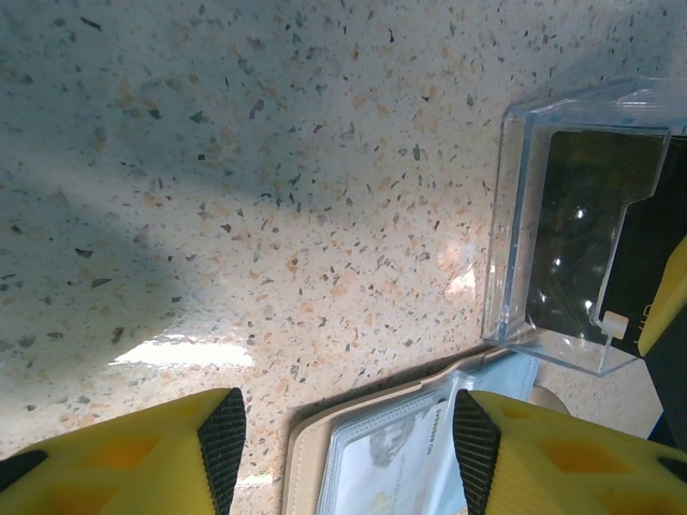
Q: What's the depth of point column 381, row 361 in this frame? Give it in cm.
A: 15.8 centimeters.
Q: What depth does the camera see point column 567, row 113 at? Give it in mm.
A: 160 millimeters.
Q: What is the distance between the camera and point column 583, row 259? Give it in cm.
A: 16.7 centimeters.
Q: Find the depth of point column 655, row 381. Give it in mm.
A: 124 millimeters.
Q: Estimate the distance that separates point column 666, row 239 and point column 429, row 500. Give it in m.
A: 0.154 meters.
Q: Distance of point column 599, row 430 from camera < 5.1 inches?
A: Yes.
